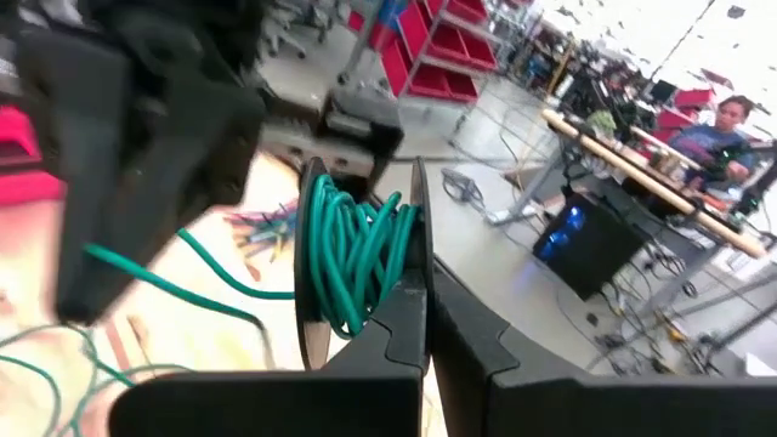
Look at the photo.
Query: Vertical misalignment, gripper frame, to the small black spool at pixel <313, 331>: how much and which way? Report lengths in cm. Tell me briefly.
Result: Target offset 1.3 cm down.
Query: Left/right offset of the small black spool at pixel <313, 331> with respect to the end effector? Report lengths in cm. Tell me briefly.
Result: Close to 3.2 cm left.
